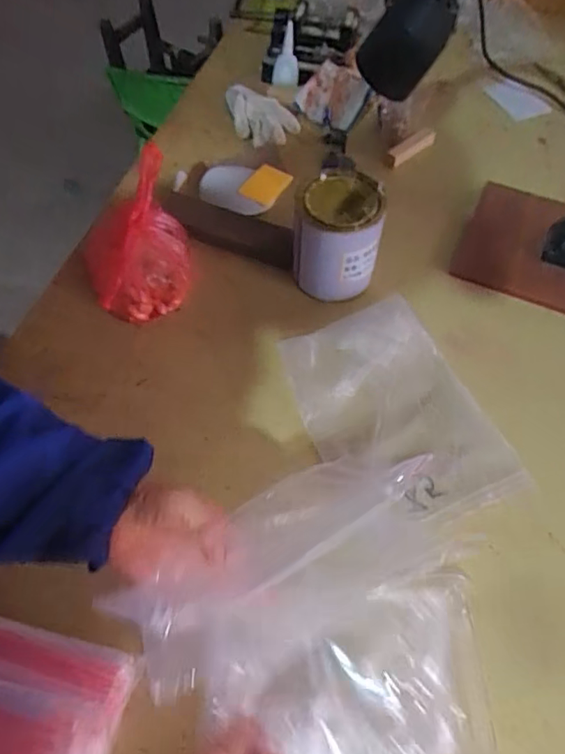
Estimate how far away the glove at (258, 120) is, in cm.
86.3
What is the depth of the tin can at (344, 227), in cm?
66.2
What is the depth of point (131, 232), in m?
0.601
